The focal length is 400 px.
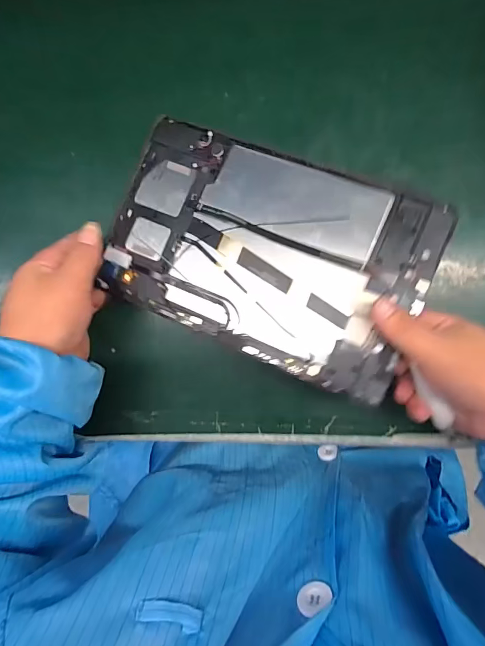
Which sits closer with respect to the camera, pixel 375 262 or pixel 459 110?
pixel 375 262

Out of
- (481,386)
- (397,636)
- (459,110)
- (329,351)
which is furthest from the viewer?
(459,110)

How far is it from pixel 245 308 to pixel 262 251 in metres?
0.04

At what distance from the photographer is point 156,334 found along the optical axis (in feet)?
1.17

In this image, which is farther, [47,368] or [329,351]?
[329,351]

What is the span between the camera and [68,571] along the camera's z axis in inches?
8.86

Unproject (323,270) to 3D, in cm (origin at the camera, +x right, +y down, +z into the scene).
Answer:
(5.9, -3.9, 29.4)

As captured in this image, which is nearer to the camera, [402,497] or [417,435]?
[417,435]

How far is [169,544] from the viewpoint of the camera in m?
0.22

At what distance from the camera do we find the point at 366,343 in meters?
0.28

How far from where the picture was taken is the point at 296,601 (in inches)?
8.75

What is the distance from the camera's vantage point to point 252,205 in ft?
1.01

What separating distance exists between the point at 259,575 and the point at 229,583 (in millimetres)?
20

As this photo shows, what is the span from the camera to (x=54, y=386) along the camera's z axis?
0.24m

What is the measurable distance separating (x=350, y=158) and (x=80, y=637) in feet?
1.15

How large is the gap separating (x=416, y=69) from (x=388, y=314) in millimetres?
212

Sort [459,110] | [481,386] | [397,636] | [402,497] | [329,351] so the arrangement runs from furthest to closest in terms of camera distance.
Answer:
[402,497], [459,110], [329,351], [481,386], [397,636]

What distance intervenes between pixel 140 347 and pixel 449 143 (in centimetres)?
30.7

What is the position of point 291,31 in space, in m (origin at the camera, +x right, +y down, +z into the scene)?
(0.041, -0.243, 0.333)

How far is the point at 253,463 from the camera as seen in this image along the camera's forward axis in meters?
0.34

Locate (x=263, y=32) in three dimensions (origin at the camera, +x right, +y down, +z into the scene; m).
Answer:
(0.018, -0.244, 0.336)

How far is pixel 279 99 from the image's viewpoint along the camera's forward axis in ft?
1.10

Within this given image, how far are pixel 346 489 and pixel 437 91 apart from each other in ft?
1.07
